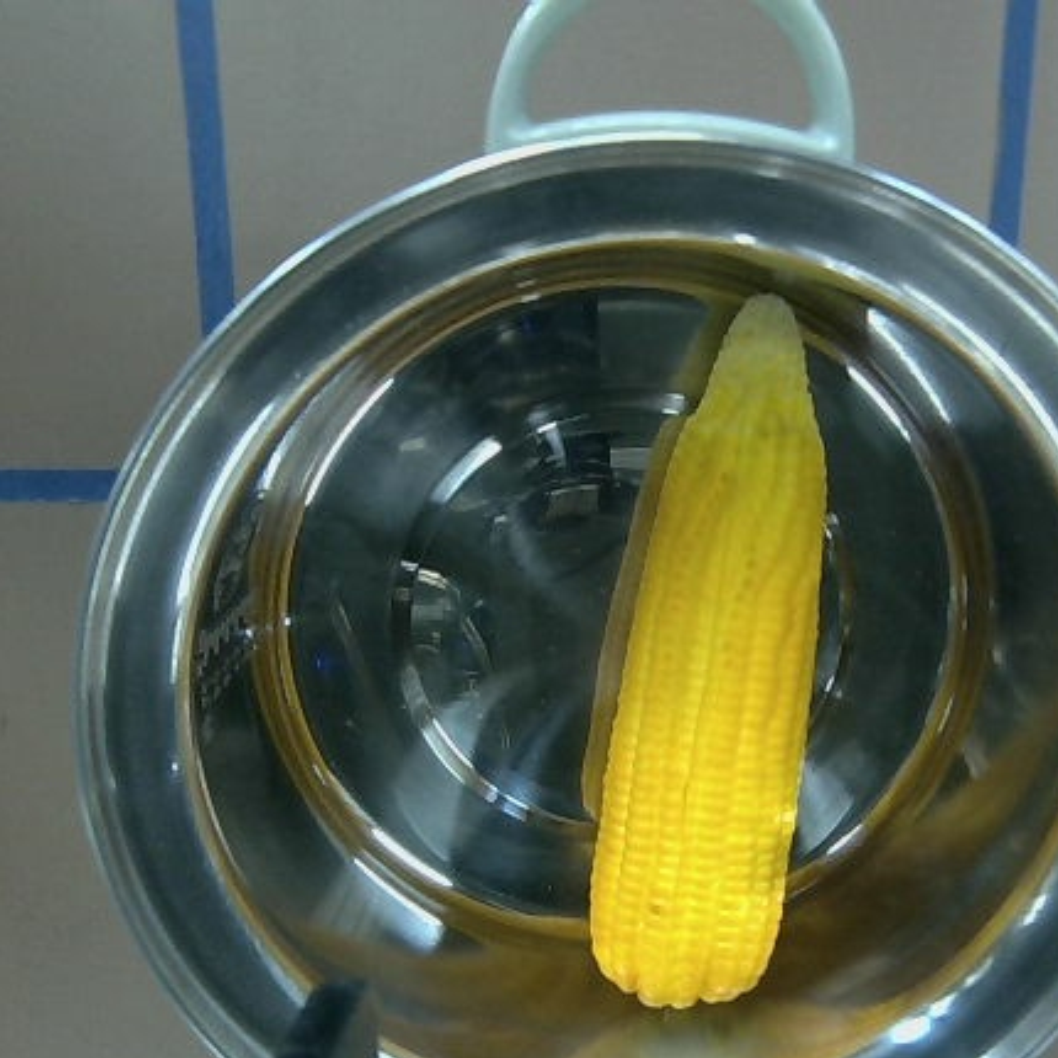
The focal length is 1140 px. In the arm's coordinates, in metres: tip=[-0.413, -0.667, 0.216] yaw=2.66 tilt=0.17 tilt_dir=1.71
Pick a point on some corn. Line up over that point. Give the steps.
Corn: pixel (704, 751)
Spot straight below the gripper: (622, 695)
Gap right in the picture ≈ 0.019 m
Gap up in the picture ≈ -0.011 m
Picture right, in the arm's axes = (cos(yaw), sin(yaw)) = (cos(2.66), sin(2.66)) = (-0.886, 0.463)
Picture up, in the arm's axes = (-sin(yaw), cos(yaw)) = (-0.463, -0.886)
Move = gap right * picture right + gap up * picture up = 0.019 * (-0.886, 0.463) + (-0.011) * (-0.463, -0.886) = (-0.012, 0.019) m
Target = tip + move = (-0.413, -0.667) + (-0.012, 0.019) = (-0.425, -0.648) m
Distance to move = sqrt((-0.012)^2 + 0.019^2) = 0.022 m
Already lined up (within 0.02 m)? 0.022 >= 0.02, so no
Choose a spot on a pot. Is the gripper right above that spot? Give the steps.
Pot: pixel (377, 493)
Spot straight below the gripper: (622, 695)
Gap right in the picture ≈ -0.062 m
Gap up in the picture ≈ 0.047 m
Picture right, in the arm's axes = (cos(yaw), sin(yaw)) = (cos(2.66), sin(2.66)) = (-0.886, 0.463)
Picture up, in the arm's axes = (-sin(yaw), cos(yaw)) = (-0.463, -0.886)
Move = gap right * picture right + gap up * picture up = -0.062 * (-0.886, 0.463) + 0.047 * (-0.463, -0.886) = (0.033, -0.070) m
Target = tip + move = (-0.413, -0.667) + (0.033, -0.070) = (-0.380, -0.737) m
Distance to move = sqrt(0.033^2 + (-0.070)^2) = 0.077 m
Lined up (within 0.02 m)? 0.077 >= 0.02, so no
